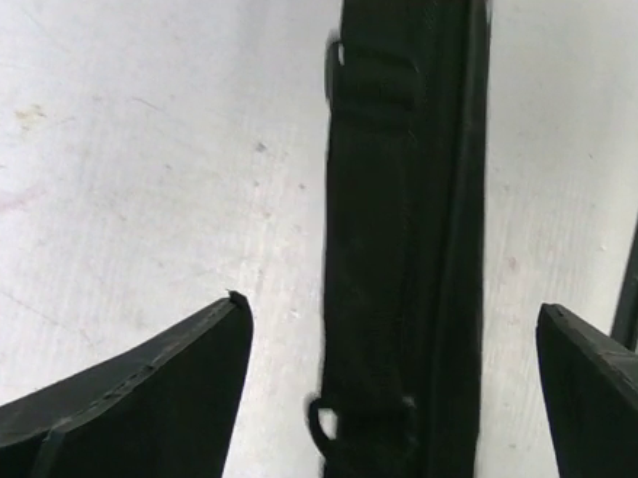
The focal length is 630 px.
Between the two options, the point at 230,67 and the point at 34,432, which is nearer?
the point at 34,432

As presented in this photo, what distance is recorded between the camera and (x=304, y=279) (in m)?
0.363

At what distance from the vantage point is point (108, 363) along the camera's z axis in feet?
0.365

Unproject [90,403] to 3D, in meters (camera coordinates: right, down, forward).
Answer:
(-0.031, 0.023, 0.092)

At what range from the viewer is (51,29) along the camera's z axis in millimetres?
369

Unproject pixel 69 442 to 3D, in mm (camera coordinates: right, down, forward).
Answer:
(-30, 24, 80)

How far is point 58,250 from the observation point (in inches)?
14.65

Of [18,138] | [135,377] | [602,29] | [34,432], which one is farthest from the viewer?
[18,138]

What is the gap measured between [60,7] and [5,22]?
0.101ft

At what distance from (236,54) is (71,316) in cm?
17.2

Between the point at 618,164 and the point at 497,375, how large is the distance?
0.143 m

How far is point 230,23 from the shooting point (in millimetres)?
362

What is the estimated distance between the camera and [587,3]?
0.347 meters

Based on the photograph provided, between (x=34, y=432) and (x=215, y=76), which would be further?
(x=215, y=76)

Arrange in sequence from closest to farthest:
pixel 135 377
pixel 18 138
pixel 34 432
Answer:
pixel 34 432, pixel 135 377, pixel 18 138

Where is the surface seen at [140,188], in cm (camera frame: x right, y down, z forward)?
(-9.7, -2.8, 36.8)

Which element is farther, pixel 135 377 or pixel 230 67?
pixel 230 67

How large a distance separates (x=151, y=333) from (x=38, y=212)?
9.1cm

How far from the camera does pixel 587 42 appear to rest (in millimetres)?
347

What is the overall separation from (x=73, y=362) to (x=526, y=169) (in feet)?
0.916

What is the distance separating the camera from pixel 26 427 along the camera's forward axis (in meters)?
0.082

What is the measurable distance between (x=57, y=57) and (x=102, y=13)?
0.113 ft

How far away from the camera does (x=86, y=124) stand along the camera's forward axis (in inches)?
14.53
